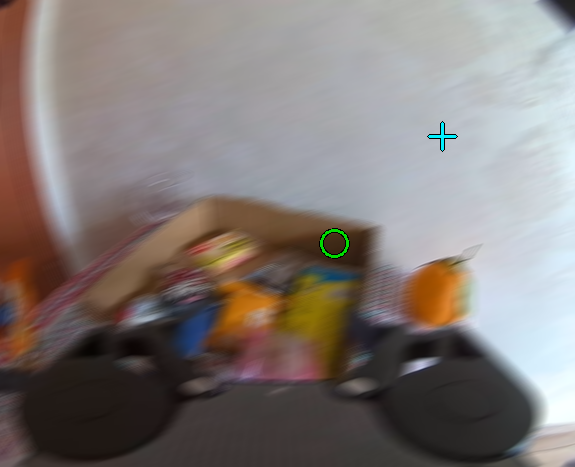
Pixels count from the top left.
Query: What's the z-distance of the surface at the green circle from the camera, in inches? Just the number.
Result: 14.2
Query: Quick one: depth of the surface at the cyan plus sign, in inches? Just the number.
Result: 10.6
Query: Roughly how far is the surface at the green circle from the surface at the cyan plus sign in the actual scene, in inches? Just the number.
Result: 8.1
